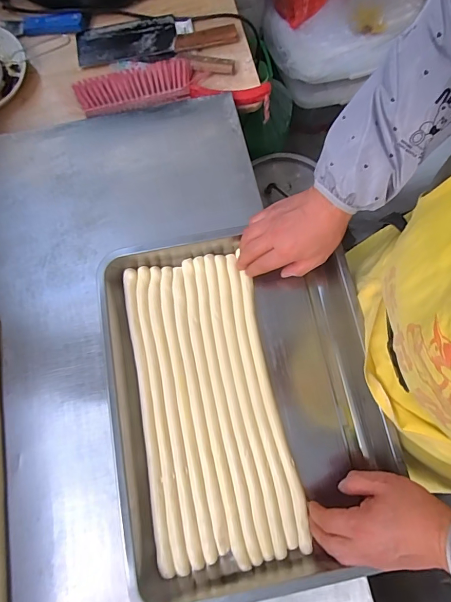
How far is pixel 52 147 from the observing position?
0.615 m

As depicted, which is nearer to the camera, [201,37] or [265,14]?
[201,37]

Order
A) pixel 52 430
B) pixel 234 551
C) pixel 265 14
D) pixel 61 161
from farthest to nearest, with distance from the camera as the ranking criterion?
1. pixel 265 14
2. pixel 61 161
3. pixel 52 430
4. pixel 234 551

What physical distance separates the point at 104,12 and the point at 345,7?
2.398ft

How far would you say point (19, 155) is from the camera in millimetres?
608

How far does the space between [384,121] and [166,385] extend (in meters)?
0.418

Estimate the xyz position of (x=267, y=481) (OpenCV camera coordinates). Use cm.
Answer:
(5.4, 23.1, 50.8)

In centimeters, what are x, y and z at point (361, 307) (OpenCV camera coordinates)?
(18.0, 0.8, 50.9)

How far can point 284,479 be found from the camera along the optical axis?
510 millimetres

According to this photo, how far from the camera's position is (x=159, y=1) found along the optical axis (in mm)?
743

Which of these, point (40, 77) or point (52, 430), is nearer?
point (52, 430)

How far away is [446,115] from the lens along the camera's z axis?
37.1cm

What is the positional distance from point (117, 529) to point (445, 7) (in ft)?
2.168

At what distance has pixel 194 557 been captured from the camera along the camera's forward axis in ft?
1.566

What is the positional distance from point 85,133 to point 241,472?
22.37 inches

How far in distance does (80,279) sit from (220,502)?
14.11 inches

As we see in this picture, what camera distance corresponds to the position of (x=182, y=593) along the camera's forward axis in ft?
1.512

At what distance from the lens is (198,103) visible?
64.5 centimetres

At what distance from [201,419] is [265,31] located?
43.21 inches

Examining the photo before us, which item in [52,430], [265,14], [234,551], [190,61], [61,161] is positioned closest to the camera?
[234,551]

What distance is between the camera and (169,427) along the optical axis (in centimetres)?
52.4

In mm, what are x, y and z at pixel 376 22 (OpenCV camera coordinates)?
(421, -774, 1030)

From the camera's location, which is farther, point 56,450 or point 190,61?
point 190,61
